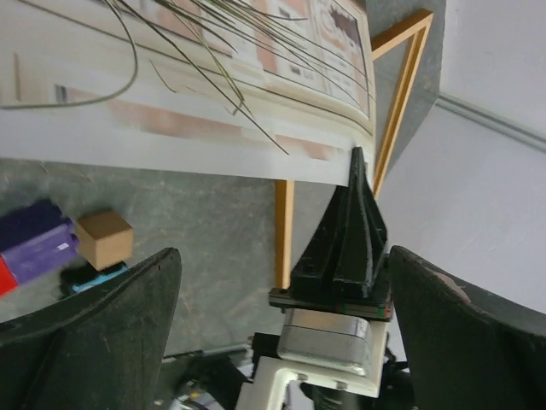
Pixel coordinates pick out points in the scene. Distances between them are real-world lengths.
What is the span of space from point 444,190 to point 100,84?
0.87m

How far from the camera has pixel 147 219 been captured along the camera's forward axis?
0.34 meters

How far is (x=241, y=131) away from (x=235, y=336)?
0.54 meters

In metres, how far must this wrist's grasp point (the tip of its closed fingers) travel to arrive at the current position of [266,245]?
0.42

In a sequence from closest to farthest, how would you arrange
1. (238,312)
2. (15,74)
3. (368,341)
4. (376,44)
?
(15,74), (368,341), (376,44), (238,312)

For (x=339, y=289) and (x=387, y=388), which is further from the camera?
(x=387, y=388)

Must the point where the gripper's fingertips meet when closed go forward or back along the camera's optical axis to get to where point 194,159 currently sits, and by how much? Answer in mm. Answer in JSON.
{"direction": "forward", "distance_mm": 38}

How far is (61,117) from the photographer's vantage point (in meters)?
0.14

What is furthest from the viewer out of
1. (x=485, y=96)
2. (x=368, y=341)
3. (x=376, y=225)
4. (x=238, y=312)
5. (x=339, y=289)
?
(x=485, y=96)

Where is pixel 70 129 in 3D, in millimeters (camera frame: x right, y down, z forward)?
(-78, -29, 145)

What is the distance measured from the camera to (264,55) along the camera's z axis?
8.75 inches

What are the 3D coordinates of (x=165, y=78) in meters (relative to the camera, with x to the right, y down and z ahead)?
(-0.051, -0.059, 0.175)

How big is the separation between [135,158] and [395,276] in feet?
0.39

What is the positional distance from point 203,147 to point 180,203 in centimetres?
18.3

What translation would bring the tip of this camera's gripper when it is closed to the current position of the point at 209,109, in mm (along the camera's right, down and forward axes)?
(-37, -68, 43)

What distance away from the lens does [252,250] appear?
53.9cm

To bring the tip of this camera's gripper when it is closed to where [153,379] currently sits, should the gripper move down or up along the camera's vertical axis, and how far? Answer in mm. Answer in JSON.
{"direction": "down", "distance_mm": 36}

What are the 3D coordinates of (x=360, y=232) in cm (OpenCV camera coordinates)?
(6.1, 1.9, 25.3)

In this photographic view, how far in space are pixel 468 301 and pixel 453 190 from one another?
0.88m

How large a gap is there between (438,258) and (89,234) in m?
0.78

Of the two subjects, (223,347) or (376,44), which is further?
(223,347)

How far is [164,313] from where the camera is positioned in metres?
0.13

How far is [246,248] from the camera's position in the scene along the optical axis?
1.711ft

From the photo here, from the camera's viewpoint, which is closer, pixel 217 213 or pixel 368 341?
pixel 368 341

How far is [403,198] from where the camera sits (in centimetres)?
90.6

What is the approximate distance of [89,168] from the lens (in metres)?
0.27

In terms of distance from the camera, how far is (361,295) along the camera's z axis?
22.4 centimetres
